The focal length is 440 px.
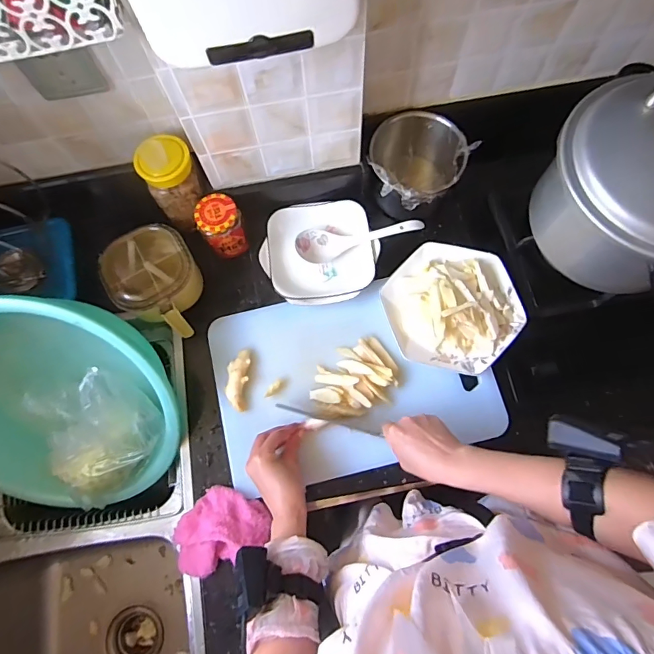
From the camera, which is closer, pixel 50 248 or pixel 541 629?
pixel 541 629

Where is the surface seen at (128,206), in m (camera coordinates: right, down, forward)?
(-0.376, -0.229, 0.835)

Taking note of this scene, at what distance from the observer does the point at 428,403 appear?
702 mm

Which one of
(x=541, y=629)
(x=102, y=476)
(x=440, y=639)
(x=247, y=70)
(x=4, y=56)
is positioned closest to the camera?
(x=541, y=629)

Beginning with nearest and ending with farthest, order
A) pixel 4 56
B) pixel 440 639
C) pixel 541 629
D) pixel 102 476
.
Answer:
pixel 541 629, pixel 440 639, pixel 4 56, pixel 102 476

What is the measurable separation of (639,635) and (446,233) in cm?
63.6

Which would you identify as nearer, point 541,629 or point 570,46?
point 541,629

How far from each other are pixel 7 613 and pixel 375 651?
2.384 ft

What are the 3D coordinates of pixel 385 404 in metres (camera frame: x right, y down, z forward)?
(0.091, 0.120, 0.687)

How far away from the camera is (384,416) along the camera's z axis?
2.252 ft

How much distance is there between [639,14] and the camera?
641mm

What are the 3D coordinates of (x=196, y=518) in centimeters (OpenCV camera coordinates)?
(-19.3, 28.3, 64.9)

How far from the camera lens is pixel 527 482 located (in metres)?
0.480

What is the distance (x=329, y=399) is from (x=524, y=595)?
0.404 m

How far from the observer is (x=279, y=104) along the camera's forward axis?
577 mm

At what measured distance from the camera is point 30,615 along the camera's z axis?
0.776 meters

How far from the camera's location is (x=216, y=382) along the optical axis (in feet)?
2.345

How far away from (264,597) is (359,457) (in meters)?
0.261

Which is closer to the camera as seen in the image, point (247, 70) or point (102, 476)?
point (247, 70)

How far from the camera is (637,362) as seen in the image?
1235mm

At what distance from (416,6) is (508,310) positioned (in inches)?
17.52

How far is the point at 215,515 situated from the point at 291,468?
0.436 feet

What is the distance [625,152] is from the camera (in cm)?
53.0
